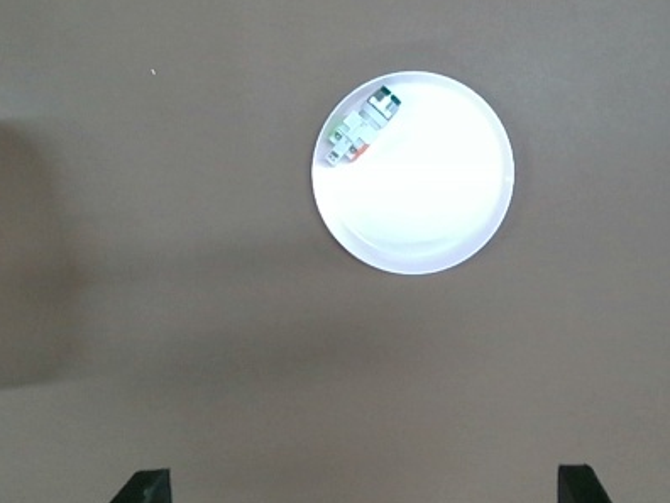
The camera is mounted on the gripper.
### width of the plate? Report lengths in inches.
7.2 inches

